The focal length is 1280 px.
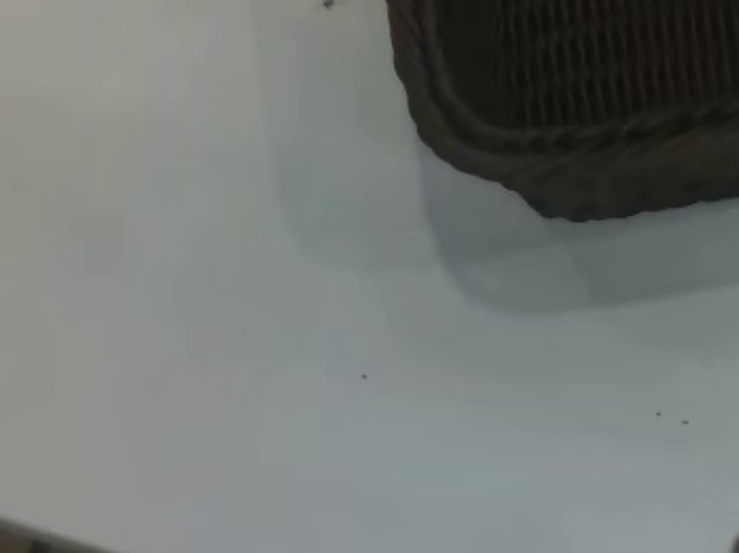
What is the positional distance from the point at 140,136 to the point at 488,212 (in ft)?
0.47

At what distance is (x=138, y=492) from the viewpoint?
0.46 meters

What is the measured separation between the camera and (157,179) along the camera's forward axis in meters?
0.52

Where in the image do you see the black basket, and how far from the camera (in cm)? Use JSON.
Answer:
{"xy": [704, 157], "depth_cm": 39.0}

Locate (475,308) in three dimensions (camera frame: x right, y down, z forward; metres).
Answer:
(0.039, 0.012, 0.474)

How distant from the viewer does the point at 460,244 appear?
0.49 m

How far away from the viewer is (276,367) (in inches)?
18.61

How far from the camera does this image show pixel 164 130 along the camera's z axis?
1.734 feet

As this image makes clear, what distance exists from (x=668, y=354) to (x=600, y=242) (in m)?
0.05

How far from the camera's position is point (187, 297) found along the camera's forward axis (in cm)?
49.1

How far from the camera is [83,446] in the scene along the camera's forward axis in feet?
1.53

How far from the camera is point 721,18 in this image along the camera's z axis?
0.51 m

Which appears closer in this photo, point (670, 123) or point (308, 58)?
point (670, 123)

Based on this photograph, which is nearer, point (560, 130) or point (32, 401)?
point (560, 130)

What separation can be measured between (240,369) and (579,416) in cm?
12.4

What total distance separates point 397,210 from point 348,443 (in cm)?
9.6

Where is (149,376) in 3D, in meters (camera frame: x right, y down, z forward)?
(-0.080, 0.036, 0.477)

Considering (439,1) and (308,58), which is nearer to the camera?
(439,1)
